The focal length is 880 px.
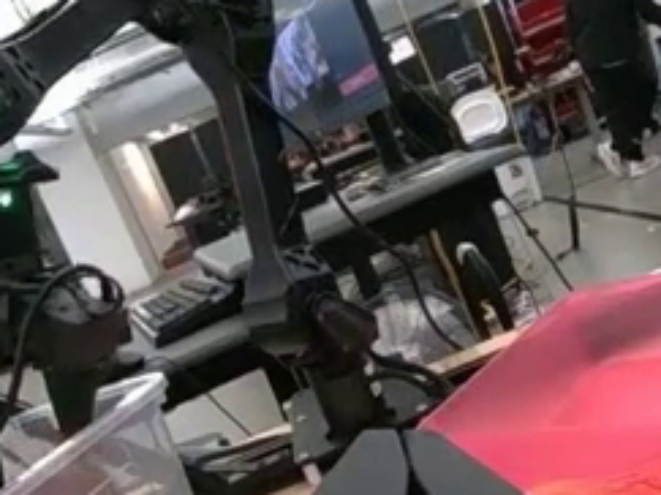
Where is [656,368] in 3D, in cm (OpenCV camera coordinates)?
(25.2, 9.4, 68.4)

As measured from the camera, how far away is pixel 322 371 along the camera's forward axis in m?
0.763

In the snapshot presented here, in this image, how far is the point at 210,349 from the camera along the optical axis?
1160mm

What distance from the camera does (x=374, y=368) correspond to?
82.3cm

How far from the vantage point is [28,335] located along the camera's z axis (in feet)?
1.850

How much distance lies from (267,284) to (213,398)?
18.48 inches

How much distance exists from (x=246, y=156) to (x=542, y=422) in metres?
0.322

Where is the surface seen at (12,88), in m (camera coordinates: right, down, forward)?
(-0.208, -0.103, 0.583)

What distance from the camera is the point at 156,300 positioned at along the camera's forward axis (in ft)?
4.890

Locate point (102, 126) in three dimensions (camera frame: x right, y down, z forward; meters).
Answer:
(-1.092, -0.570, 4.266)

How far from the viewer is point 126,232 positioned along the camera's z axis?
168.48 inches

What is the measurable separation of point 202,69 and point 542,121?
4.426 metres

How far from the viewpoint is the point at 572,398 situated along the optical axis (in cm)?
69.1

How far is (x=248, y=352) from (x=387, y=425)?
45.1 cm

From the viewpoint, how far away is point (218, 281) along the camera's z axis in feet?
4.495

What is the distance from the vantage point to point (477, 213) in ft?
4.250
